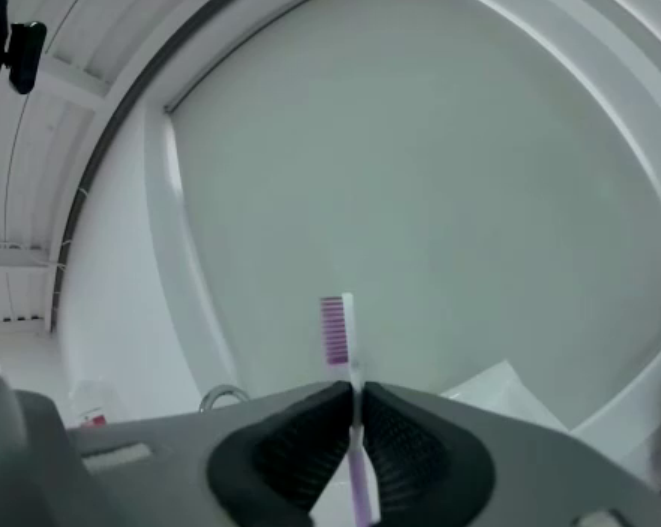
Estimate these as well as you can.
<question>Kindly provide the distance between the surface at (218, 280) and the surface at (414, 186). In m, please.</question>
<answer>0.729</answer>
<question>Distance from the surface at (511, 177) to the surface at (367, 360)? In m, please.</question>
<answer>0.625</answer>
<question>Please tell me the depth of the surface at (367, 360) as seen from the camera. In m, please.</question>
<answer>0.568</answer>
<question>Can you tell me whether the surface at (218, 280) or the surface at (511, 177) is closer to the camera?</question>
<answer>surface at (511, 177)</answer>
<question>Give me the range from the camera to the surface at (376, 225). In m, please.</question>
<answer>0.591</answer>
<question>Distance of the surface at (207, 295) from camera < 1.7 m? True or false?</question>
<answer>True.</answer>
<question>From the surface at (495, 313), how far is the surface at (207, 295)? In m, please.</question>
<answer>0.937</answer>
<question>Estimate how far from the lens the surface at (414, 186) is. In m, please.</question>
<answer>0.561</answer>
